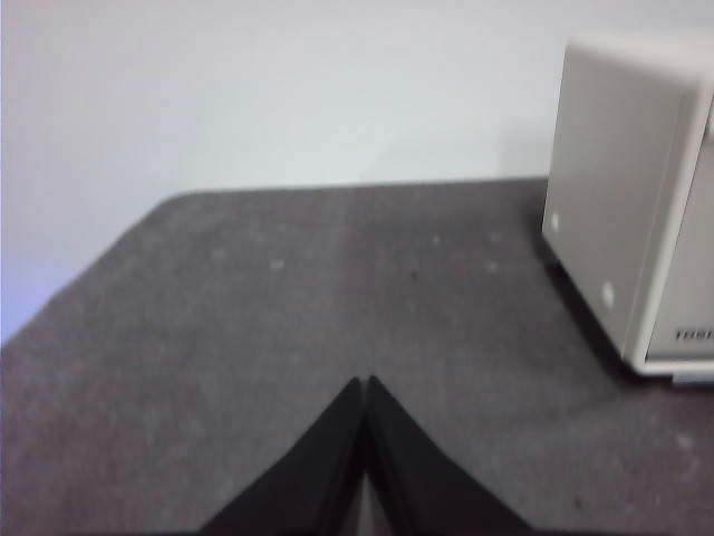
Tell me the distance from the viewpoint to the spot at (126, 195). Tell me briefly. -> Maybe 727 millimetres.
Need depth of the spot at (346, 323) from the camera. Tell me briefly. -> Depth: 421 millimetres.
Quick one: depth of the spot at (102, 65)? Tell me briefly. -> Close to 645 millimetres.
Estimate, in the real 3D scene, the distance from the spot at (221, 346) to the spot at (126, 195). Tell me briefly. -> 429 millimetres or so.
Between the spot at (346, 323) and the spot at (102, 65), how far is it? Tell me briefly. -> I get 493 millimetres.
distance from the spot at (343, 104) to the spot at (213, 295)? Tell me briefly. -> Roughly 330 millimetres in a straight line.
